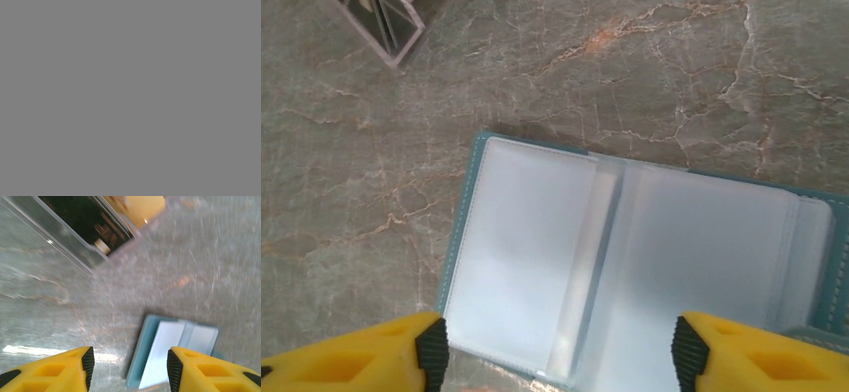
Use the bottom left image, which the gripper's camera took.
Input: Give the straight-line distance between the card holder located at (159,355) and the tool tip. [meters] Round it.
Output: The card holder located at (159,355) is 0.15 m away.
